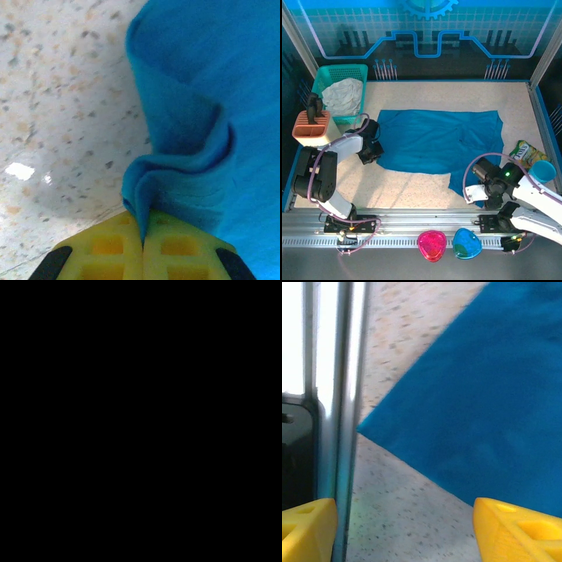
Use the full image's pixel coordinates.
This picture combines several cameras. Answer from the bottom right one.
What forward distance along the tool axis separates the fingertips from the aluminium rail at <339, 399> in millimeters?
69 mm
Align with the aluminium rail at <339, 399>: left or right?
Left
